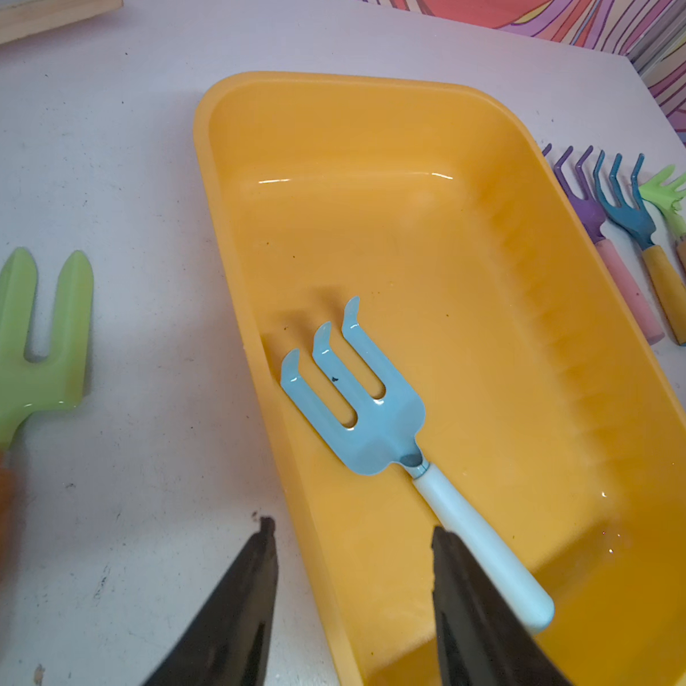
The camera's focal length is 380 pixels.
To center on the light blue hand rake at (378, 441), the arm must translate right.
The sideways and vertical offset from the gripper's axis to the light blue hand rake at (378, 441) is 2 cm right and 7 cm down.
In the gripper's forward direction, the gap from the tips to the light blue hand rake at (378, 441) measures 12 cm.
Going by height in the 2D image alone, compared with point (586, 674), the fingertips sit higher.
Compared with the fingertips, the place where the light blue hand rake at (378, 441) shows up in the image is higher.
